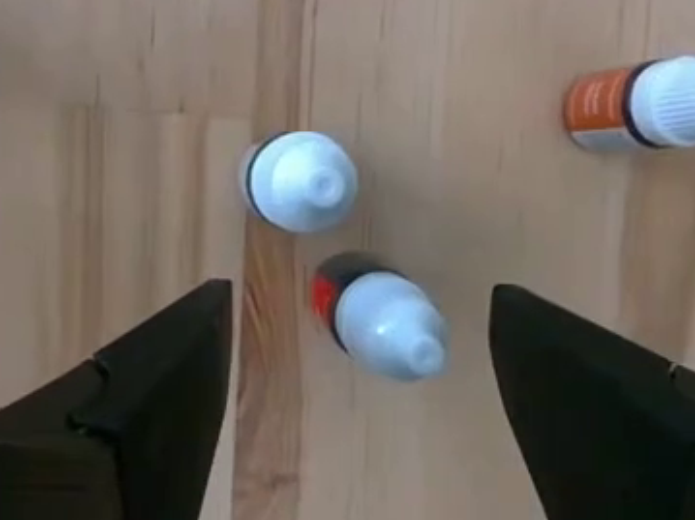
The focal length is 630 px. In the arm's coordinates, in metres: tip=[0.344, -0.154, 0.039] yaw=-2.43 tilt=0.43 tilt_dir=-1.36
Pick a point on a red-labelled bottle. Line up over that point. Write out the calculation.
Red-labelled bottle: pixel (374, 314)
Going straight down, the gripper lands at: (374, 317)
Gap right in the image: about -0.001 m
Gap up in the image: about 0.001 m
Image right, in the arm's axes = (cos(yaw), sin(yaw)) = (cos(-2.43), sin(-2.43)) = (-0.757, -0.653)
Image up, in the arm's axes = (-sin(yaw), cos(yaw)) = (0.653, -0.757)
Move = gap right * image right + gap up * image up = -0.001 * (-0.757, -0.653) + 0.001 * (0.653, -0.757) = (0.001, 0.000) m
New position = tip + move = (0.344, -0.154) + (0.001, 0.000) = (0.345, -0.154) m
Length of the move = sqrt(0.001^2 + 0.000^2) = 0.001 m
Lined up before the move (within 0.02 m)? 0.001 < 0.02, so yes
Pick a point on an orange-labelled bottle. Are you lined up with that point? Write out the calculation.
Orange-labelled bottle: pixel (670, 101)
Going straight down, the gripper lands at: (374, 317)
Gap right in the image: about 0.058 m
Gap up in the image: about 0.040 m
Image right, in the arm's axes = (cos(yaw), sin(yaw)) = (cos(-2.43), sin(-2.43)) = (-0.757, -0.653)
Image up, in the arm's axes = (-sin(yaw), cos(yaw)) = (0.653, -0.757)
Move = gap right * image right + gap up * image up = 0.058 * (-0.757, -0.653) + 0.040 * (0.653, -0.757) = (-0.018, -0.068) m
New position = tip + move = (0.344, -0.154) + (-0.018, -0.068) = (0.326, -0.222) m
Length of the move = sqrt((-0.018)^2 + (-0.068)^2) = 0.070 m
Lined up (within 0.02 m)? 0.070 >= 0.02, so no
